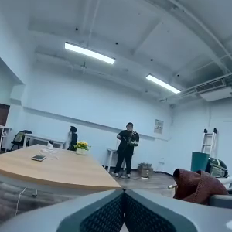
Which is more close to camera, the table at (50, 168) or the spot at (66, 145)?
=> table at (50, 168)
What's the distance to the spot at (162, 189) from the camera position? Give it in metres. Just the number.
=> 2.45
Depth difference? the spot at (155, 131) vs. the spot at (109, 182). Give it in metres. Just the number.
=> 3.91
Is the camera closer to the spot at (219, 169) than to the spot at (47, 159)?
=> No
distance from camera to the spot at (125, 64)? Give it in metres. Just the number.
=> 3.44
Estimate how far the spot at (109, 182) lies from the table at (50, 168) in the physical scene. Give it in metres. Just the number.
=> 0.39
